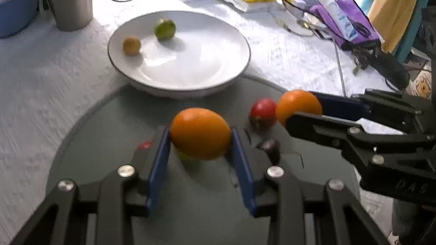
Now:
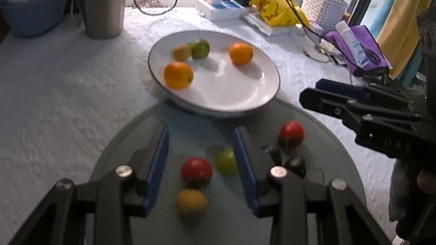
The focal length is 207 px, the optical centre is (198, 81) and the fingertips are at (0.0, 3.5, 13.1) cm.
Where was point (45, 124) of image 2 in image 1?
[15, 118]
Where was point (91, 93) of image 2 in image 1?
[56, 84]
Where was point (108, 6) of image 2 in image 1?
out of view
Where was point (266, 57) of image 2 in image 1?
[237, 33]
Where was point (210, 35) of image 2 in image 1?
[178, 15]
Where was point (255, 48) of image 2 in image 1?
[227, 25]
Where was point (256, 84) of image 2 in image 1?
[223, 61]
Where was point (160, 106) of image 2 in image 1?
[121, 90]
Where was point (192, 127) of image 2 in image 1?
[153, 109]
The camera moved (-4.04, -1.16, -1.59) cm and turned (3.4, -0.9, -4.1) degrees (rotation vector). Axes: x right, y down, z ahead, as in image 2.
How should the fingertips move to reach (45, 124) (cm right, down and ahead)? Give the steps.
Match in image 1: (15, 118)
Lens distortion: too large to triangulate
Estimated depth ≈ 18.3 cm
Right of the camera ≈ -17.3 cm
Down from the camera ≈ 4.9 cm
From the fingertips = (right, down, depth) − fingertips = (-17.3, 4.9, 18.3) − (0.0, 3.5, 13.1) = (-17.3, 1.4, 5.2) cm
If I closed now, would that point be between the fingertips? no
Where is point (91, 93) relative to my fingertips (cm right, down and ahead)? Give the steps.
Match in image 1: (56, 84)
Lens distortion: too large to triangulate
Estimated depth ≈ 23.2 cm
Right of the camera ≈ -13.4 cm
Down from the camera ≈ 1.5 cm
From the fingertips = (right, down, depth) − fingertips = (-13.4, 1.5, 23.2) − (0.0, 3.5, 13.1) = (-13.4, -2.0, 10.1) cm
If I closed now, would that point be between the fingertips? no
